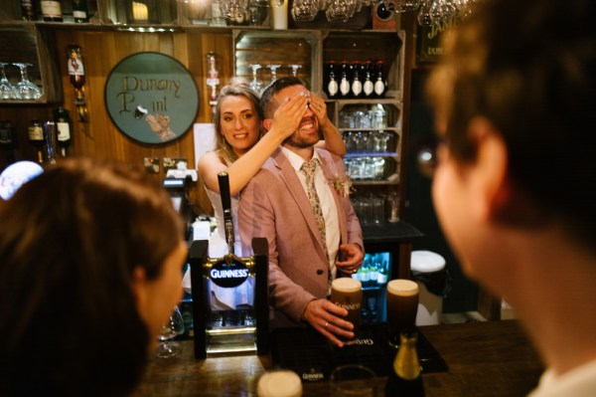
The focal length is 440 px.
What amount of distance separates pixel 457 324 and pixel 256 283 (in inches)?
31.6

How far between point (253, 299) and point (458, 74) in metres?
1.25

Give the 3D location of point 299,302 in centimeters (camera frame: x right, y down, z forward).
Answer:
(1, 42, 177)

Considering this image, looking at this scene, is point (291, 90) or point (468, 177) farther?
point (291, 90)

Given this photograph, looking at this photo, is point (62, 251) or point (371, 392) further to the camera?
point (371, 392)

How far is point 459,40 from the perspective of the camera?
549 millimetres

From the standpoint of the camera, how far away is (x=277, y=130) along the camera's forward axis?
2213 millimetres

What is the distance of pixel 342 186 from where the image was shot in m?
2.51

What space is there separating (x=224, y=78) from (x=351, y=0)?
5.28ft

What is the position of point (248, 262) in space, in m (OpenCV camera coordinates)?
(-0.17, 0.23, 1.57)

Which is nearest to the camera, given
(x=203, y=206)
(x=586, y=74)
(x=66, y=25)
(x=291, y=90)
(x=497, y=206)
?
(x=586, y=74)

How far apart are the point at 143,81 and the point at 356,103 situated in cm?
183

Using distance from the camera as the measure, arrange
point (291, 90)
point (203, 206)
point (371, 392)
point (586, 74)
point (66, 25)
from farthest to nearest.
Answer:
point (203, 206) > point (66, 25) > point (291, 90) > point (371, 392) > point (586, 74)

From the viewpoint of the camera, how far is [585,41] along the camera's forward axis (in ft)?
1.48

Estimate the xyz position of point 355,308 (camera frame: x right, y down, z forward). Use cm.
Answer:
(20, 39, 157)

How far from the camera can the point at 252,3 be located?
106 inches

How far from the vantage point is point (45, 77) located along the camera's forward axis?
135 inches

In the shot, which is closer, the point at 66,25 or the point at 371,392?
the point at 371,392

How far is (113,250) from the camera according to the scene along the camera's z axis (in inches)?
24.5

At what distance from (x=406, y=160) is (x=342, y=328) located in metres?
2.93

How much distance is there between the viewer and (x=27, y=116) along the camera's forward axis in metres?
3.68

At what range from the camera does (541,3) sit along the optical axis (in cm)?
47

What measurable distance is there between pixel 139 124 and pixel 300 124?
2.05 m
